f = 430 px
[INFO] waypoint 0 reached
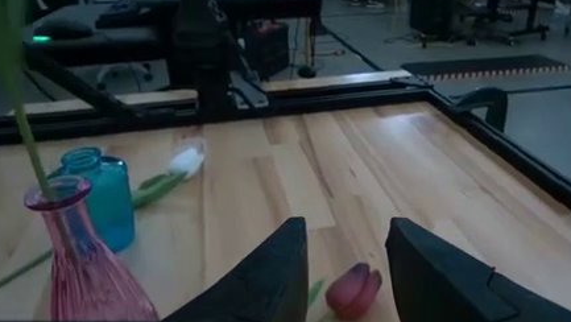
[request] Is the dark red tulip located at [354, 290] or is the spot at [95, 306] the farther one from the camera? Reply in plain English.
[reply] I'd go with the dark red tulip located at [354, 290].
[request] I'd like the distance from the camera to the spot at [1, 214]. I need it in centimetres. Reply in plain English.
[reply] Approximately 48.6 centimetres.
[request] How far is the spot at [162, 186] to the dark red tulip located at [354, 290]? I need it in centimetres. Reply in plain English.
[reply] About 27.2 centimetres.
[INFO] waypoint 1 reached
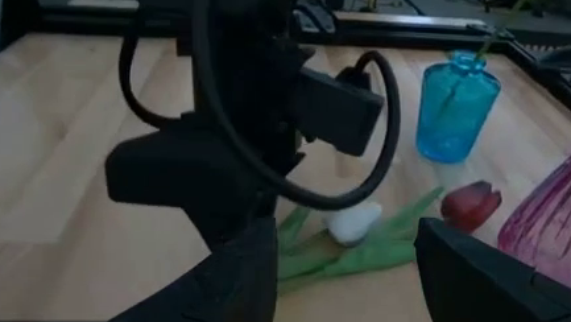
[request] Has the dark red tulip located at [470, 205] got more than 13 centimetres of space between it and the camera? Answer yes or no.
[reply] yes
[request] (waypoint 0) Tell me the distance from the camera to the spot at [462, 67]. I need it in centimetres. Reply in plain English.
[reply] I'd estimate 343.6 centimetres.
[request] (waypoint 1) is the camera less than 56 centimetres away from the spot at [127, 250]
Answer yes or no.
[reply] yes
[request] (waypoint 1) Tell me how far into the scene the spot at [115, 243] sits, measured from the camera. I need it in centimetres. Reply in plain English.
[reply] Somewhere near 30.5 centimetres.
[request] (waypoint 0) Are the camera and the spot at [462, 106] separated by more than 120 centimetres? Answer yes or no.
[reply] no
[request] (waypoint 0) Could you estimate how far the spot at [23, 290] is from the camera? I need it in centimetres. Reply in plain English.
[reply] Close to 38.0 centimetres.
